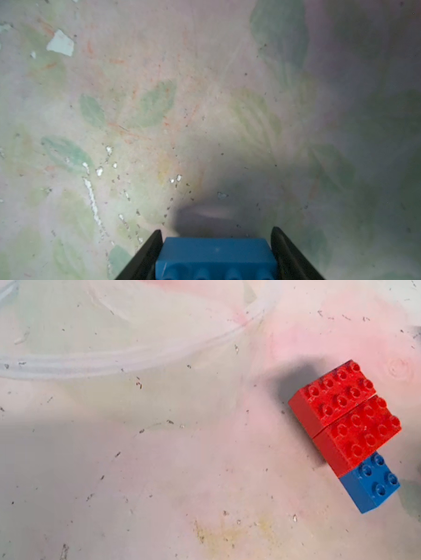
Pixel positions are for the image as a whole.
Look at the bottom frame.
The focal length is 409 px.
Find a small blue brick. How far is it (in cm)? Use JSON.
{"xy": [370, 479], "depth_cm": 29.3}
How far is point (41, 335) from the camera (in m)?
0.280
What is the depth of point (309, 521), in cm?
29.0
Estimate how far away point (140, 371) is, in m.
0.295
